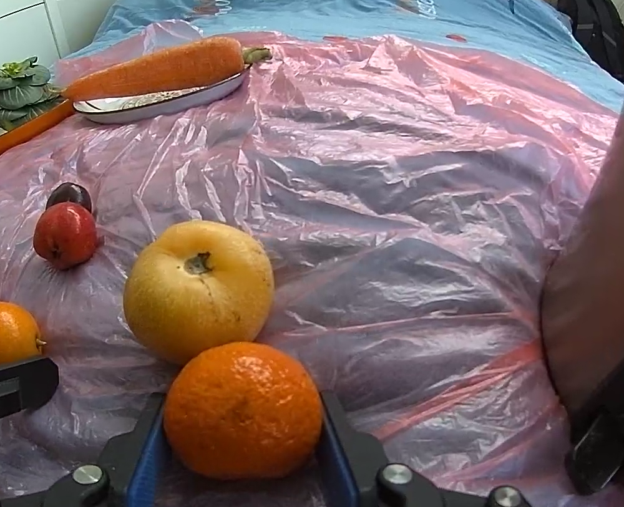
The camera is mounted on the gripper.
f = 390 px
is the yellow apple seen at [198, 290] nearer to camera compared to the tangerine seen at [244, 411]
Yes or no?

no

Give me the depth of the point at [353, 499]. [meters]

about 0.067 meters

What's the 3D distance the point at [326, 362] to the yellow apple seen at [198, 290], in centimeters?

about 4.7 centimeters

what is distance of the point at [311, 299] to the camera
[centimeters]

about 14.0 centimeters

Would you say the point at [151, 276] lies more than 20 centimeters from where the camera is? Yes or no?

no

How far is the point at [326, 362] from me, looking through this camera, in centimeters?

about 12.2 centimeters

